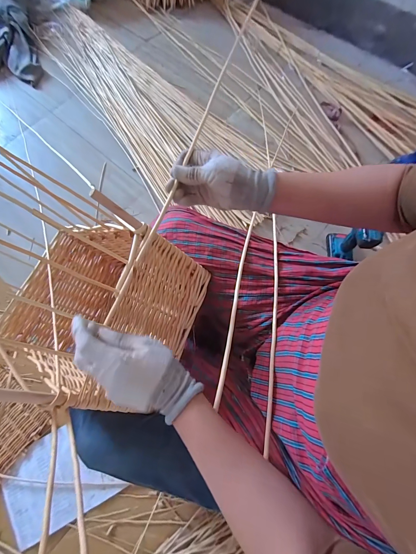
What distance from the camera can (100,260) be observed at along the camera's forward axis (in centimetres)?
66.0

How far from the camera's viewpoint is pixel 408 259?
23.6cm

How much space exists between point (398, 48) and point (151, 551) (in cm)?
195.0

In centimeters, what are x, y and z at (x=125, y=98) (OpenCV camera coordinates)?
(-35.5, -74.9, 107.3)

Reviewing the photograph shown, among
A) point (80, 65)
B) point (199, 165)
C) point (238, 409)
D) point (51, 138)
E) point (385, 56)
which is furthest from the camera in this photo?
point (385, 56)

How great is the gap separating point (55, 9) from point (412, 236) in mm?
1790

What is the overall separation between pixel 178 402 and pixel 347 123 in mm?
1253

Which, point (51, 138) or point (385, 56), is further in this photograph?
point (385, 56)

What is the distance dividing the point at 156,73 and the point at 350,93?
814mm

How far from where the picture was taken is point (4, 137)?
3.271ft

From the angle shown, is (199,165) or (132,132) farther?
(132,132)

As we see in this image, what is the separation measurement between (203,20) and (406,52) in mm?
876

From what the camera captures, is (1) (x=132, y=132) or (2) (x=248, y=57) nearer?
(1) (x=132, y=132)

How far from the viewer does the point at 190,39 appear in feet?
3.925

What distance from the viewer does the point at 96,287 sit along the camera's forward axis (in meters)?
0.652

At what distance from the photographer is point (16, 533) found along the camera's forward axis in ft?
2.137

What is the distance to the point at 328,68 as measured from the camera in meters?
1.219

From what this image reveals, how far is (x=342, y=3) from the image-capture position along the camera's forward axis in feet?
3.878

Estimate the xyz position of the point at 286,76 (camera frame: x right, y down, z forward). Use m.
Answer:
(0.331, -0.881, 1.198)

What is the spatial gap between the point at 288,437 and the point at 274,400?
0.178ft

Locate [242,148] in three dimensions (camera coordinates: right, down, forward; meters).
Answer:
(0.125, -0.501, 1.046)

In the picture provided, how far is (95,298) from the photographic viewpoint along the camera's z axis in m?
0.655

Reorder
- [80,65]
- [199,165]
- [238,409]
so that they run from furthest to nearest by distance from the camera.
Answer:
1. [80,65]
2. [238,409]
3. [199,165]
